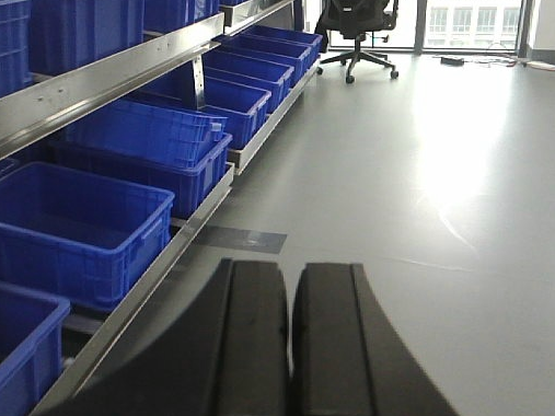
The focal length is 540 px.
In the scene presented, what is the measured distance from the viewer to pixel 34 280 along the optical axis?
1282 millimetres

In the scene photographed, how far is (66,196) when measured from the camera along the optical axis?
1550mm

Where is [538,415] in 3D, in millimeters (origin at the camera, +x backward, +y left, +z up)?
(-1233, -569, -453)

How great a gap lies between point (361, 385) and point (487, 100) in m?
3.52

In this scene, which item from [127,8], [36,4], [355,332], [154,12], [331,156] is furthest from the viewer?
[331,156]

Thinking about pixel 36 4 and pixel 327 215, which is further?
pixel 327 215

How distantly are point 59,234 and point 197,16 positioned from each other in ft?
2.42

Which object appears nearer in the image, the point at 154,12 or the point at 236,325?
the point at 236,325

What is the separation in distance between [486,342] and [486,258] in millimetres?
410

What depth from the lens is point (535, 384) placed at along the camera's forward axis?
1.31m

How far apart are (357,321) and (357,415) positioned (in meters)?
0.02

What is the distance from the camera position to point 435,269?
5.706ft

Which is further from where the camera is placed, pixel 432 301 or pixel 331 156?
pixel 331 156

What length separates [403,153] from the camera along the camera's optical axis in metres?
2.61

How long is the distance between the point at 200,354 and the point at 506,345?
4.942ft

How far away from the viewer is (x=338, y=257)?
6.018 feet

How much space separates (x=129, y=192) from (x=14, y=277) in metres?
0.35

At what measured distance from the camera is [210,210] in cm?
183.1

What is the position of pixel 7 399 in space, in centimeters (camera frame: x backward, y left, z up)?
(-92.2, 44.7, -31.5)

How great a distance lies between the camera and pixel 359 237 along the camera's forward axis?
6.376ft

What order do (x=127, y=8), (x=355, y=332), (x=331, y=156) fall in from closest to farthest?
(x=355, y=332)
(x=127, y=8)
(x=331, y=156)

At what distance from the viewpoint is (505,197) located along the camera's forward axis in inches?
84.97

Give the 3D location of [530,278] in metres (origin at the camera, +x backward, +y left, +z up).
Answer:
(-1.681, -0.764, -0.213)
